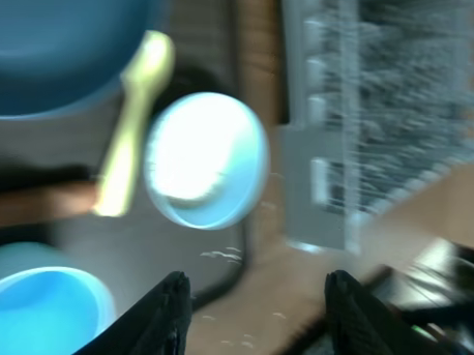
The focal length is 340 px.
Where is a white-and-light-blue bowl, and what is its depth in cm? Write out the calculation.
Position in the image: (214, 213)
Opposite edges: (206, 92), (206, 229)
Span in pixels = 229 - 92 = 137 px
Actual span ~ 12.1 cm
Distance = focal length * actual span / span in pixels = 340 * 12.1 / 137 = 30.0 cm
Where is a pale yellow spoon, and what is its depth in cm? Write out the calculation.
Position in the image: (147, 71)
Opposite edges: (102, 215), (159, 32)
Span in pixels = sqrt((159 - 102)**2 + (215 - 32)**2) = 192 px
Actual span ~ 16.2 cm
Distance = focal length * actual span / span in pixels = 340 * 16.2 / 192 = 28.7 cm
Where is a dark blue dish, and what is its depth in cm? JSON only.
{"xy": [30, 43], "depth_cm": 23.6}
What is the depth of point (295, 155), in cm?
40.2
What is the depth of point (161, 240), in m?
0.328
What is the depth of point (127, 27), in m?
0.248
